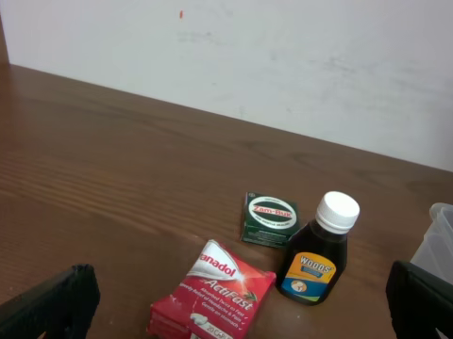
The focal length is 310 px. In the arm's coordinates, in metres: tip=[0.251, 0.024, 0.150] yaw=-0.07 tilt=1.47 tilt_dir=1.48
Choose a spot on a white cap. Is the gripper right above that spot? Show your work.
White cap: at (337, 216)
Where the gripper would land: below the image
Error right in the image: about 0.091 m
Error up in the image: about 0.114 m
Image right, in the arm's axes = (cos(yaw), sin(yaw)) = (cos(-0.07), sin(-0.07)) = (0.998, -0.070)
Image up, in the arm's axes = (-sin(yaw), cos(yaw)) = (0.070, 0.998)
Move = error right * image right + error up * image up = 0.091 * (0.998, -0.070) + 0.114 * (0.070, 0.998) = (0.099, 0.107) m
Target = tip + move = (0.251, 0.024) + (0.099, 0.107) = (0.350, 0.131) m
Distance to move = sqrt(0.099^2 + 0.107^2) = 0.146 m
Lined up (within 0.02 m)? 0.146 >= 0.02, so no
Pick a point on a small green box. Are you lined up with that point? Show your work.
Small green box: at (272, 222)
Where the gripper would land: below the image
Error right in the image: about 0.072 m
Error up in the image: about 0.190 m
Image right, in the arm's axes = (cos(yaw), sin(yaw)) = (cos(-0.07), sin(-0.07)) = (0.998, -0.070)
Image up, in the arm's axes = (-sin(yaw), cos(yaw)) = (0.070, 0.998)
Move = error right * image right + error up * image up = 0.072 * (0.998, -0.070) + 0.190 * (0.070, 0.998) = (0.085, 0.185) m
Target = tip + move = (0.251, 0.024) + (0.085, 0.185) = (0.336, 0.209) m
Distance to move = sqrt(0.085^2 + 0.185^2) = 0.204 m
Lined up (within 0.02 m)? 0.204 >= 0.02, so no
